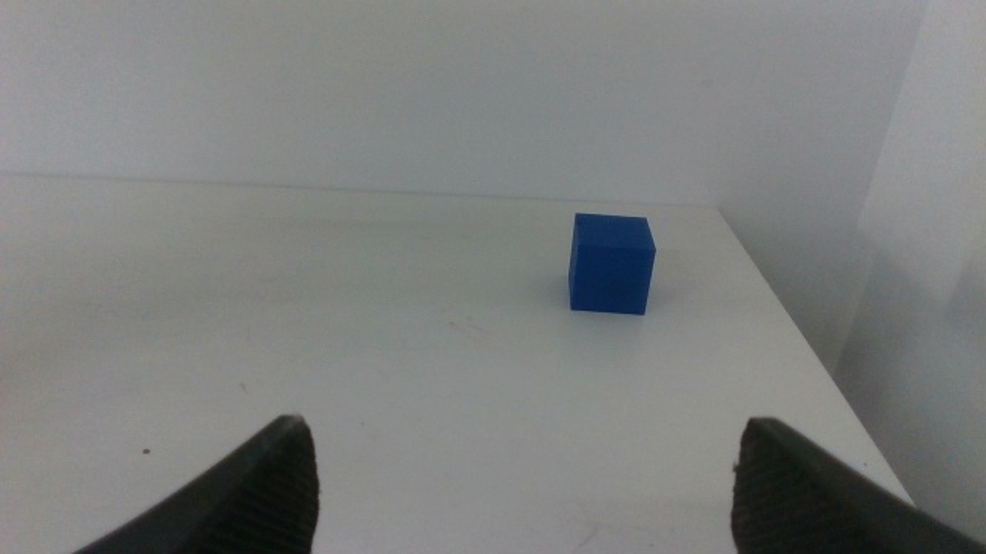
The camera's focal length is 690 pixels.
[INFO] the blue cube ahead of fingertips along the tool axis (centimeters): 32.9
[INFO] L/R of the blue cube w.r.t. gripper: right
